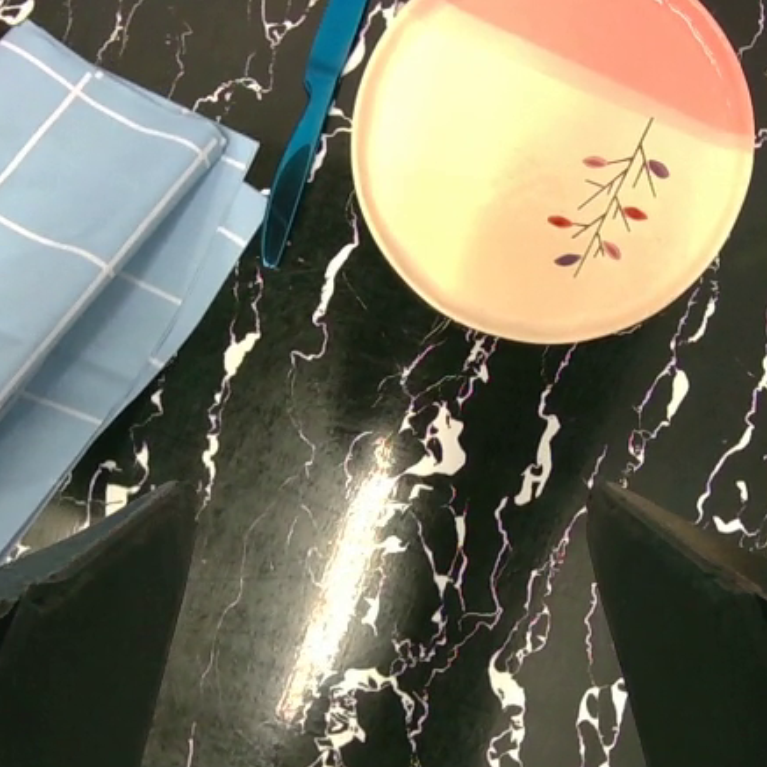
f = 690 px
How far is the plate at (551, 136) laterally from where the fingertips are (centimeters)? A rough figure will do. Just about 9 centimeters right.
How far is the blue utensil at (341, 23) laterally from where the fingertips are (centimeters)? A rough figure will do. Just about 3 centimeters left.
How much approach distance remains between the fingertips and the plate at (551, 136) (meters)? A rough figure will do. 0.26 meters forward.
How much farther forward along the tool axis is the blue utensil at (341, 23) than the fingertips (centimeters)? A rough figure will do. About 32 centimeters, forward only.
